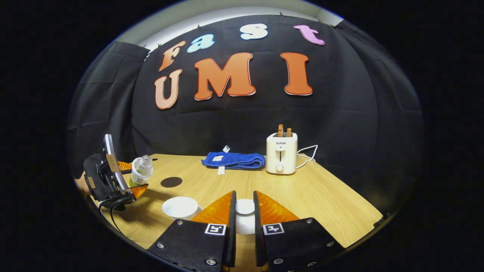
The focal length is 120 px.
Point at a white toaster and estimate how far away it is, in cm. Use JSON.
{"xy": [281, 153], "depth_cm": 41.7}
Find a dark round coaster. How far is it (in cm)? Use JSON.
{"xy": [171, 182], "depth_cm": 39.4}
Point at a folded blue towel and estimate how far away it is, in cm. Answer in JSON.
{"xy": [233, 159], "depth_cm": 58.1}
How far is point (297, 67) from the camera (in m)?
0.475
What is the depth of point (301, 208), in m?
0.224
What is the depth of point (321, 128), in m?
0.536
